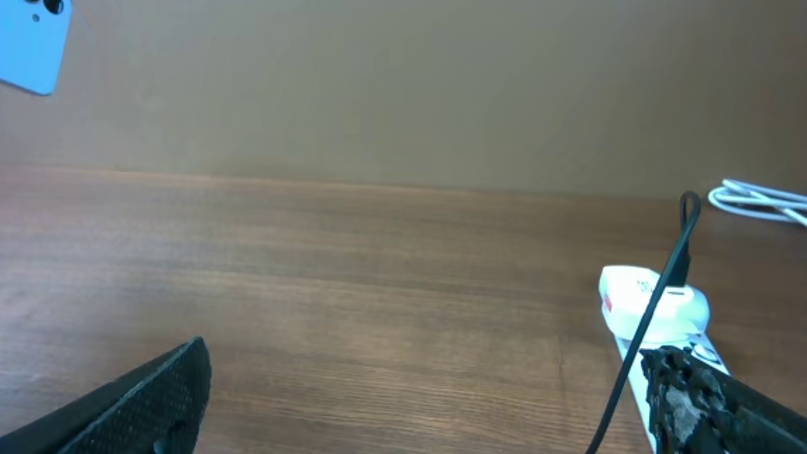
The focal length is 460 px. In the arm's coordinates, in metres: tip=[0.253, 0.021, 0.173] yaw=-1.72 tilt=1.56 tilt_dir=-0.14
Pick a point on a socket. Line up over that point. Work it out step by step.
Socket: pixel (641, 298)
Spot straight below the gripper: below the image
Offset right in the image ≈ 0.154 m
Offset up in the image ≈ 0.199 m
Image right, in the arm's axes = (cos(yaw), sin(yaw)) = (cos(-1.72), sin(-1.72)) = (-0.149, -0.989)
Image up, in the arm's axes = (-sin(yaw), cos(yaw)) = (0.989, -0.149)
Move = offset right × image right + offset up × image up = 0.154 × (-0.149, -0.989) + 0.199 × (0.989, -0.149) = (0.174, -0.182) m
Target = tip + move = (0.253, 0.021) + (0.174, -0.182) = (0.427, -0.161) m
Length of the move = √(0.174² + (-0.182)²) = 0.252 m
Lined up already (within 0.02 m)? 0.252 ≥ 0.02, so no
